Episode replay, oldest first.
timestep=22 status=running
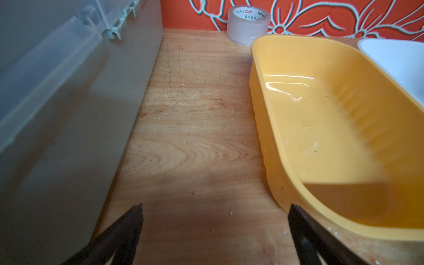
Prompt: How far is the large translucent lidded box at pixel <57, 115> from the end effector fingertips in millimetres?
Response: 106 mm

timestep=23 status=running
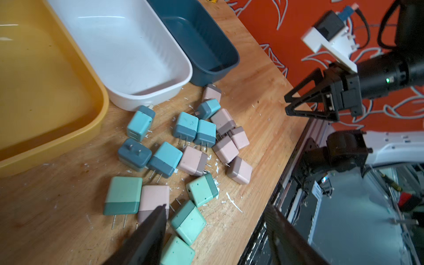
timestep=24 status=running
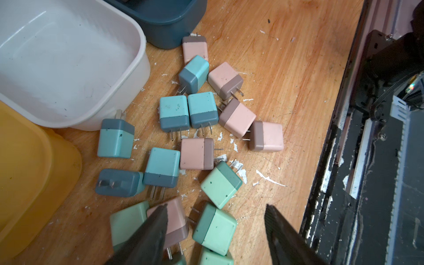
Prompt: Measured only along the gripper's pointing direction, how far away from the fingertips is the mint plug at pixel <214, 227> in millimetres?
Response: 49 mm

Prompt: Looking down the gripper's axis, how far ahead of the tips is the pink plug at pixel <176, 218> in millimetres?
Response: 53 mm

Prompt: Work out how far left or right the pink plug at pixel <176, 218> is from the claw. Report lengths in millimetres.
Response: left: 46 mm

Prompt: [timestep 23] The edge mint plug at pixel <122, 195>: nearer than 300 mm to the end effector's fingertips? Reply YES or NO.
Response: YES

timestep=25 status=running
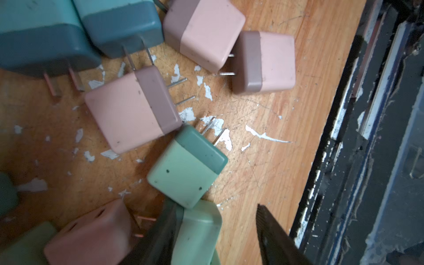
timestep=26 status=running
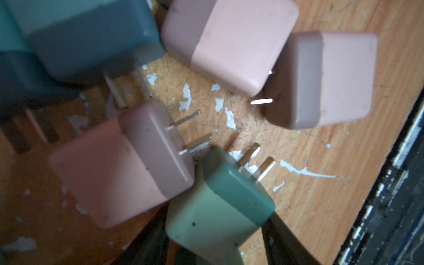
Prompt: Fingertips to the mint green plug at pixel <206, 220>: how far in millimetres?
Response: 26 mm

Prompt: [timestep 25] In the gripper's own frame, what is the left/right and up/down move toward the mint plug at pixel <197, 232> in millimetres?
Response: left: 12 mm and down: 23 mm

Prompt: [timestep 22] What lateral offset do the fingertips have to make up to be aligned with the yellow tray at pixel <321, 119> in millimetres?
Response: right: 157 mm

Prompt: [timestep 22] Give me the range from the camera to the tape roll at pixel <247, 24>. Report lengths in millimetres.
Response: 315 mm

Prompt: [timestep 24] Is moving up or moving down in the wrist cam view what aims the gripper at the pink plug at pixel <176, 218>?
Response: down

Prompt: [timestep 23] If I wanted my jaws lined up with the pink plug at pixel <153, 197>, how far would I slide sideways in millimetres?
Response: left: 88 mm

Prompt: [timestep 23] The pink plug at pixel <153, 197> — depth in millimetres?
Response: 217 mm

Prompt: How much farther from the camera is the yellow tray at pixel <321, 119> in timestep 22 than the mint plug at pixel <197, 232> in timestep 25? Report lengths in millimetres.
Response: 110 mm

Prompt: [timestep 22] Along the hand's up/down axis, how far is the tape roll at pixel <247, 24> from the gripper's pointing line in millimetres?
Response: up: 129 mm

